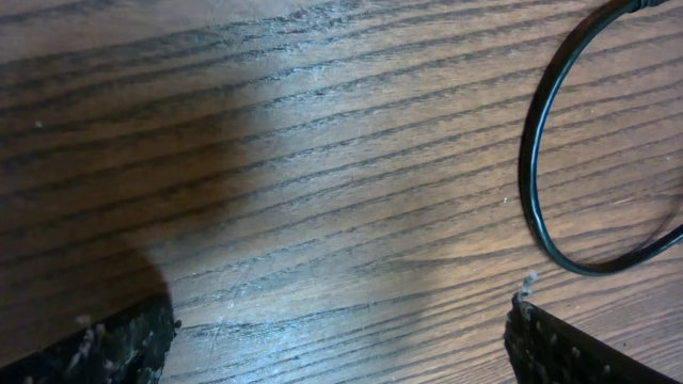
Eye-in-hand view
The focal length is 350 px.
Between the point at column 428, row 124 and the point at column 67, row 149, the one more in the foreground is the point at column 67, row 149.
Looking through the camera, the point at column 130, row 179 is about 9 centimetres away.
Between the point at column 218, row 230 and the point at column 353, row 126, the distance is 5 centimetres.
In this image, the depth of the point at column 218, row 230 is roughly 10 centimetres.
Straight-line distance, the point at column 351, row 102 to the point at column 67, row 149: 7 centimetres.
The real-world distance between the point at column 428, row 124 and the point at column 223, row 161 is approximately 6 centimetres.
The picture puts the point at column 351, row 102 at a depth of 10 centimetres.
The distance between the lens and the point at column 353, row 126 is 10 centimetres.
